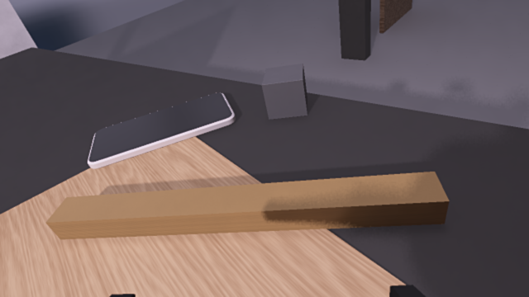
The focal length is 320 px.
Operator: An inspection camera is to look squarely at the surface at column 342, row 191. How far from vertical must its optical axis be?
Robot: about 0°
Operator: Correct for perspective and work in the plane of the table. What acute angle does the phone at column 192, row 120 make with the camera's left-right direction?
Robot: about 18°
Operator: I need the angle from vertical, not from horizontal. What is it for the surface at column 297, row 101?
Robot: about 0°
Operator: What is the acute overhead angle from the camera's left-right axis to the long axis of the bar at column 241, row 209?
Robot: about 6°
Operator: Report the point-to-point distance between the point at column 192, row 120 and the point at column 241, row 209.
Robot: about 16.0 centimeters
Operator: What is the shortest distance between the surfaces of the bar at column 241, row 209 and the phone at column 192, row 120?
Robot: about 6.0 centimeters
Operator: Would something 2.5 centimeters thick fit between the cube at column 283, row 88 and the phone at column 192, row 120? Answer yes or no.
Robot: yes
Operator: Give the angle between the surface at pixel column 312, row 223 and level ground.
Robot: about 90°
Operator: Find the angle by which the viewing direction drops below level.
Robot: about 35°
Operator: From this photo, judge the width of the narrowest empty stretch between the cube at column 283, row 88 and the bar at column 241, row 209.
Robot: about 11.7 centimeters
